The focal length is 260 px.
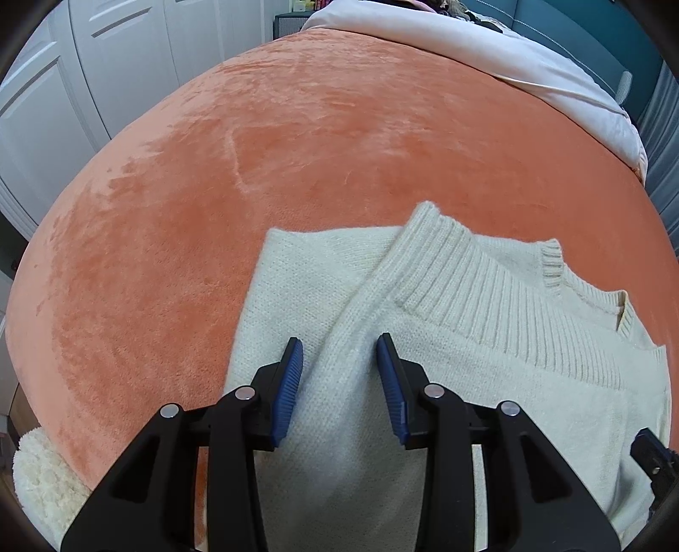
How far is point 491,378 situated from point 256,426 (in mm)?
122

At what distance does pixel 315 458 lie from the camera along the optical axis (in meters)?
0.092

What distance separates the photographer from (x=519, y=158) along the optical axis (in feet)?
0.866

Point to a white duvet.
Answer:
(509,55)

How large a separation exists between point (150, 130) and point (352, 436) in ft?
1.199

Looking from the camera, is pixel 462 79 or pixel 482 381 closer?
pixel 482 381

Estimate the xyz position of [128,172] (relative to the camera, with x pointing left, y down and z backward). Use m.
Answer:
(0.213, -0.106, -0.183)

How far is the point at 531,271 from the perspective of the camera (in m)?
0.160

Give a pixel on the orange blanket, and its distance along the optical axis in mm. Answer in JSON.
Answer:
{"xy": [254, 148], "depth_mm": 205}

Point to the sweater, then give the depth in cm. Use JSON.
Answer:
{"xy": [467, 382], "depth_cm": 11.8}

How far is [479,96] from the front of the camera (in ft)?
1.201

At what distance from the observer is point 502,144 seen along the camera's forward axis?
0.901 ft

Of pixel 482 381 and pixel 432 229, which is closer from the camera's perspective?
pixel 482 381

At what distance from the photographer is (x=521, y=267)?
0.160 m

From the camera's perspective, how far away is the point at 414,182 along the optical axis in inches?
8.05

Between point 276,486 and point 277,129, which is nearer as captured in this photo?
point 276,486

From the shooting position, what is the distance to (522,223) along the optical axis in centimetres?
20.2

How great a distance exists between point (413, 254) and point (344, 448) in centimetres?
11.2

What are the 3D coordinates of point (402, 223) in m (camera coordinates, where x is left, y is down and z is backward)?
(-0.046, -0.039, -0.181)

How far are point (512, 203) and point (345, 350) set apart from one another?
0.225 metres
